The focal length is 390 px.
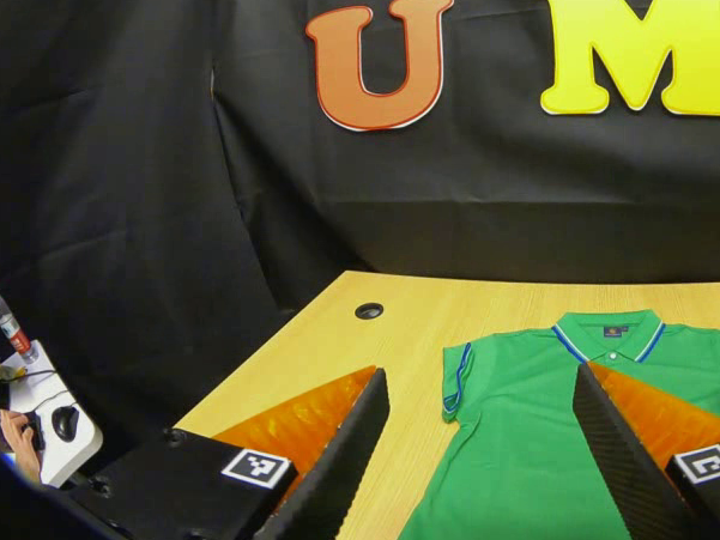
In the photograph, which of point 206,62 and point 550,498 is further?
point 206,62

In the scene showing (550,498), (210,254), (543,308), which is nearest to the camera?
(550,498)

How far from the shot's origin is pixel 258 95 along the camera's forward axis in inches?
28.53

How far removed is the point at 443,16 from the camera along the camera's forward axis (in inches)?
20.19

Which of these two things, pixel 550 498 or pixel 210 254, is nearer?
pixel 550 498

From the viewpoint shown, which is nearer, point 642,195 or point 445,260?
point 642,195

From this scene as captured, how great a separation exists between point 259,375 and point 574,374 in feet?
1.532

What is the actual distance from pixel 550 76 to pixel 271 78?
1.838 ft

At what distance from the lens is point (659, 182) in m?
0.452

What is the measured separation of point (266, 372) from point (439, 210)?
0.442 metres

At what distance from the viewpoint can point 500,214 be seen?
62.2 centimetres

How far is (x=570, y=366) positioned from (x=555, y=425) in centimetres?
11.2

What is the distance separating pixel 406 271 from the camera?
780 mm

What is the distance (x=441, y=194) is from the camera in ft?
2.161

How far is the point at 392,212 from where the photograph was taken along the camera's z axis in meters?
0.728

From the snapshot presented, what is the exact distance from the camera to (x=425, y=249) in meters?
0.732

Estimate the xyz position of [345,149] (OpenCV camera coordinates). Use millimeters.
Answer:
(-38, -263, 720)

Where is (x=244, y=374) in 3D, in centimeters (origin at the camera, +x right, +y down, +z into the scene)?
(-19.9, 19.3, 59.4)

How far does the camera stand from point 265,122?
2.448ft

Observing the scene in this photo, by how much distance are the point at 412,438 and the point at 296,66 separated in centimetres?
78.0

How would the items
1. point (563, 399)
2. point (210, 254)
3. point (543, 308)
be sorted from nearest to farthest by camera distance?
point (563, 399)
point (543, 308)
point (210, 254)

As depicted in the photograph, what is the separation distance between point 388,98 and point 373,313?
44.1cm

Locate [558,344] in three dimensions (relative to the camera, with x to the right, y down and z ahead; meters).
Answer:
(0.278, 0.131, 0.492)
